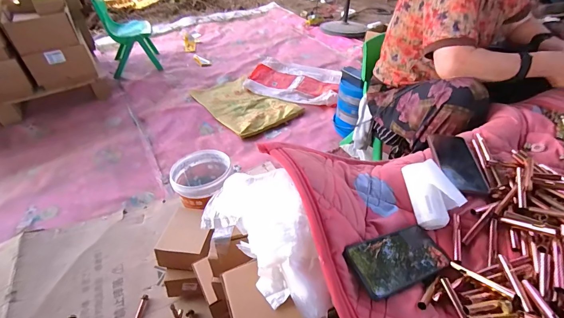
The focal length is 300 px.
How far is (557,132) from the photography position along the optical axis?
658mm

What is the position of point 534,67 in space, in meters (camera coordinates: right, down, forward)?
(0.605, -0.218, 0.730)

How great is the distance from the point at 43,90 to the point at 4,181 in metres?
0.545

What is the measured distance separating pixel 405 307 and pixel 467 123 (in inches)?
20.87

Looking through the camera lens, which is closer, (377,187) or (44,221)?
(377,187)

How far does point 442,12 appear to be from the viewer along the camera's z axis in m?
0.773

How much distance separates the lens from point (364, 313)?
37.1 cm

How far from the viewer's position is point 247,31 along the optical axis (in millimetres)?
2656

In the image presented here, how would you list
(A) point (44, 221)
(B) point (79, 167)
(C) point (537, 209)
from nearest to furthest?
(C) point (537, 209) → (A) point (44, 221) → (B) point (79, 167)

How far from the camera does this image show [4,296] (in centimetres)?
83.6

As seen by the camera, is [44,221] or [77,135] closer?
[44,221]

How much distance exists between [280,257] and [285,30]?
2567mm

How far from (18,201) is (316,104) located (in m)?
1.395

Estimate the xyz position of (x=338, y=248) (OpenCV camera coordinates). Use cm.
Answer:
(7.5, 11.8, 40.3)

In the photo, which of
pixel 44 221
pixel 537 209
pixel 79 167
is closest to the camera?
pixel 537 209

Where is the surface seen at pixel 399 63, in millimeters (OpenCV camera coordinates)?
(372, -300, 962)

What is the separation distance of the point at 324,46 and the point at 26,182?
1994mm

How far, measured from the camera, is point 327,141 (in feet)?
4.870

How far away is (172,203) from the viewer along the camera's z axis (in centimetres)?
116.0

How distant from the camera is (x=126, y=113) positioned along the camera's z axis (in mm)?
1614

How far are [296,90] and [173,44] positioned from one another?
1171 mm

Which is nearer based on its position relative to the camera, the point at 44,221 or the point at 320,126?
the point at 44,221

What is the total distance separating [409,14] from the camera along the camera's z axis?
0.891 meters
